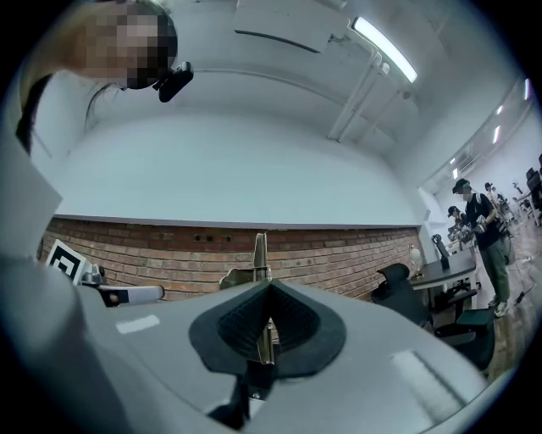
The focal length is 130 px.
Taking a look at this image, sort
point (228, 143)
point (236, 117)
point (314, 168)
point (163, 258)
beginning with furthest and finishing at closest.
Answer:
point (236, 117) → point (314, 168) → point (228, 143) → point (163, 258)

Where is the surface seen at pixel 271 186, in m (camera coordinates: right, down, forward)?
(0.004, -0.210, 0.881)

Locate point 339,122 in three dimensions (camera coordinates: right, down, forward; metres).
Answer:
(0.935, -1.291, 1.395)

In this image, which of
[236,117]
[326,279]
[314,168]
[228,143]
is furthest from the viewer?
[236,117]

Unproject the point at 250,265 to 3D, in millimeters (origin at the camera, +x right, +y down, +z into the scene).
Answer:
(-124, 296, 741)

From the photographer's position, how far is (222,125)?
113.5cm

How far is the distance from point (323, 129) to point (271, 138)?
120.4cm

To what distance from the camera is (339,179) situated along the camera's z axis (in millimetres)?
1157

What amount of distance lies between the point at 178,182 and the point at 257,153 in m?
0.653

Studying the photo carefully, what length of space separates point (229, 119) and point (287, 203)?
1.247 m

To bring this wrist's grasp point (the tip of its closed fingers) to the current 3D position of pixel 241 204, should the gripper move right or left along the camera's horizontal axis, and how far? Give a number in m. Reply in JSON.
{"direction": "left", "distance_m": 0.168}

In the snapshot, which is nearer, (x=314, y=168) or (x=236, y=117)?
(x=314, y=168)

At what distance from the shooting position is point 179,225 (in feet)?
2.187

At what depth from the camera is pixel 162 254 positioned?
2.044ft

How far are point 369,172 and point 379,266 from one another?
127.0 centimetres

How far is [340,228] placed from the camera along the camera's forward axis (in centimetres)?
97.0

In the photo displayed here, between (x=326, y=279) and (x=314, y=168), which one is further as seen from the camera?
(x=314, y=168)

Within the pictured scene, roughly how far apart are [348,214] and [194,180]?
1.187 metres

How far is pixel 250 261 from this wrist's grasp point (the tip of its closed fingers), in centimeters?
69.2

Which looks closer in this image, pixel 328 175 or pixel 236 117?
pixel 328 175

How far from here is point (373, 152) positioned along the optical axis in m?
2.081

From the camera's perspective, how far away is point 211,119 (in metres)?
1.145

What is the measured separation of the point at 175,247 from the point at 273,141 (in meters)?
1.228

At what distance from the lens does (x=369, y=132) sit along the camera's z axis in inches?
68.39

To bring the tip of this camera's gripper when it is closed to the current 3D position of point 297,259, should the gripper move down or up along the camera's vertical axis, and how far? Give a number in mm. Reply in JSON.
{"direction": "down", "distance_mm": 237}

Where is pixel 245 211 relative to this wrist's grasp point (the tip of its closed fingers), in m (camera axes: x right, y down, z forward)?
(-0.144, -0.084, 0.636)

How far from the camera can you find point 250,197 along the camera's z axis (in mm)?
798
